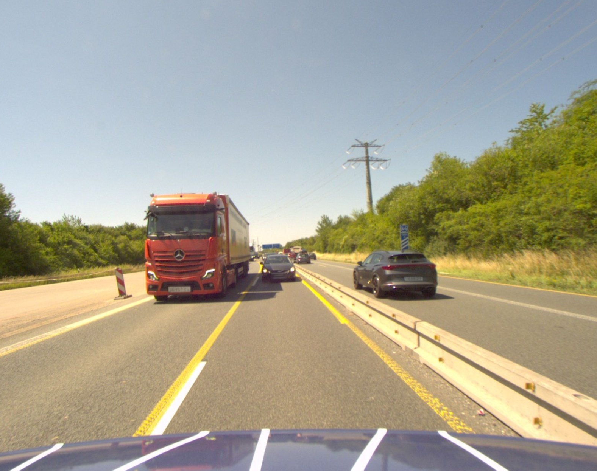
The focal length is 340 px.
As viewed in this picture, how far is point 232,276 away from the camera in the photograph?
14604 mm

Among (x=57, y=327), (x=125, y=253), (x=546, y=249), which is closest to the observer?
(x=57, y=327)

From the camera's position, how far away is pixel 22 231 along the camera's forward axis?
3629cm

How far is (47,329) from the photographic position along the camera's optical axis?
7.78 metres

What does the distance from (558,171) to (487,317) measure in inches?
693

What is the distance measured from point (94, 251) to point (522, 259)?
54938 millimetres

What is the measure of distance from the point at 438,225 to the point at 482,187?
489cm

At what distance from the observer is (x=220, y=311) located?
32.4 ft

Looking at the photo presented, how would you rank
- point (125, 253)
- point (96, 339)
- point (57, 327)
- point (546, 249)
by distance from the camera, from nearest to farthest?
point (96, 339), point (57, 327), point (546, 249), point (125, 253)

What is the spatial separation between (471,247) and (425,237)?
6017 mm

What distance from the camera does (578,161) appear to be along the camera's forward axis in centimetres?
1850

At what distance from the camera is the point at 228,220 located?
13.8m

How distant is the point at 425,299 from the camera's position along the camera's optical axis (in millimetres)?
8361

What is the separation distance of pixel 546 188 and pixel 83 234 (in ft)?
195

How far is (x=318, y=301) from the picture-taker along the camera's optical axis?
37.2 ft

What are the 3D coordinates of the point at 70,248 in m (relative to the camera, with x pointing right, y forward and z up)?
(-32.77, 46.08, -1.88)

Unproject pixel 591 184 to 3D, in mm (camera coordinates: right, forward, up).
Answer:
(12451, 16358, 2124)

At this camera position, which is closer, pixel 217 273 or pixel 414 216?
pixel 217 273

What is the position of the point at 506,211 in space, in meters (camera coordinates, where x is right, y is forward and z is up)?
(10.81, 19.57, 1.15)

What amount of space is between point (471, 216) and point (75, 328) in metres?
22.2

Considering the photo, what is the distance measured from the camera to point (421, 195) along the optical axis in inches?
1191

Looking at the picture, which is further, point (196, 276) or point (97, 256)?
point (97, 256)

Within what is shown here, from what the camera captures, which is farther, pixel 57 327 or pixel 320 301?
pixel 320 301
